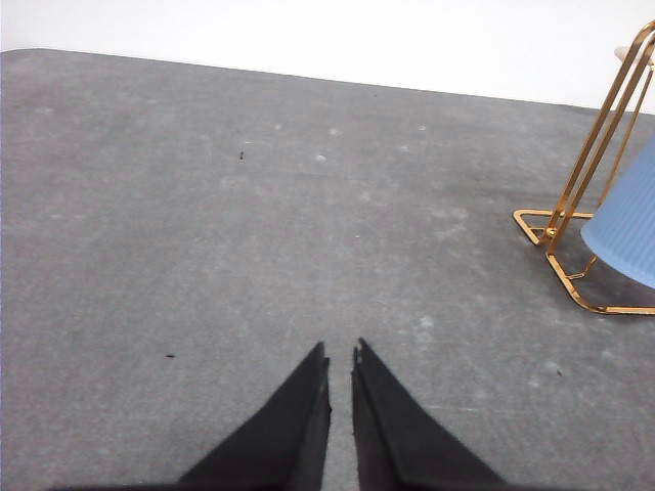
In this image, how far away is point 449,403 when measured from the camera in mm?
247

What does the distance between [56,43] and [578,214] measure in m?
0.715

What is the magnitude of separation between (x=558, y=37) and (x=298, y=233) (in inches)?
21.69

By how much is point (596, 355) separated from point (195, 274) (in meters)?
0.258

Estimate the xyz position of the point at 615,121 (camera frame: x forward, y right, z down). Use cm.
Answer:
(30.4, 17.9, -8.1)

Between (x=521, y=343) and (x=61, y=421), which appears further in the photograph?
(x=521, y=343)

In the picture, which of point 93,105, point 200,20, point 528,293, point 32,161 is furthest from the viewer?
point 200,20

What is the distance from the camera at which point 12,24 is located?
647 mm

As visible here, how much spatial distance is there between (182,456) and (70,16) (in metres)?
0.673

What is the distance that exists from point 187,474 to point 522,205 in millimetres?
425

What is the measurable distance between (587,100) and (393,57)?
31.5 cm

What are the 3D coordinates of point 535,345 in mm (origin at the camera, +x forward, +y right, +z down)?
(291, 121, 63)

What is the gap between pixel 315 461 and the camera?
93 mm

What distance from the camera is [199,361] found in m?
0.248

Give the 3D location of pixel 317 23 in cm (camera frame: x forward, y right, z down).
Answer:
(65.7, -3.2, -31.2)

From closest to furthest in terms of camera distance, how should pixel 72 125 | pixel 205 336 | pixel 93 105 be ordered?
pixel 205 336 → pixel 72 125 → pixel 93 105

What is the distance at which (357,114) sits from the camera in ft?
1.951

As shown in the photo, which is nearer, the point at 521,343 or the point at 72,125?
the point at 521,343

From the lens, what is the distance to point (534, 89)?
2.353 feet

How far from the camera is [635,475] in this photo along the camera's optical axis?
0.739ft

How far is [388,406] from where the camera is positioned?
0.090 meters

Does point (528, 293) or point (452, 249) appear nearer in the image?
point (528, 293)

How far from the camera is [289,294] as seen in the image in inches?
11.85
